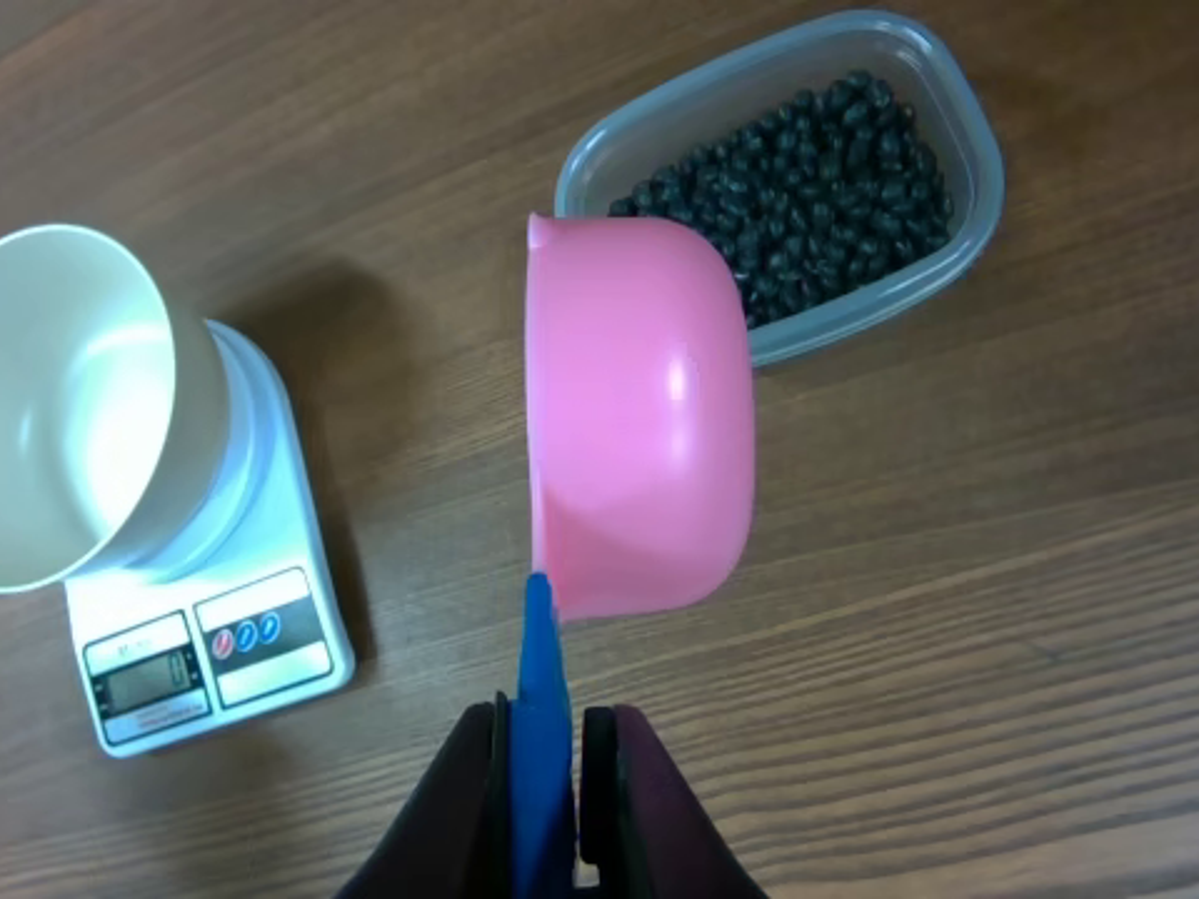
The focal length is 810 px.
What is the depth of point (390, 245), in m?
0.437
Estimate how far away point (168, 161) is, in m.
0.492
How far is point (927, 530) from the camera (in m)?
0.341
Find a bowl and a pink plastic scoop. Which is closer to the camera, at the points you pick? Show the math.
Bowl: pixel (720, 96), depth: about 32.9 cm
Pink plastic scoop: pixel (643, 408), depth: about 11.3 cm
Comparison: 11.3 < 32.9
Answer: pink plastic scoop
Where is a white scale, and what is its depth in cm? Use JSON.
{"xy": [208, 633], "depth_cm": 40.8}
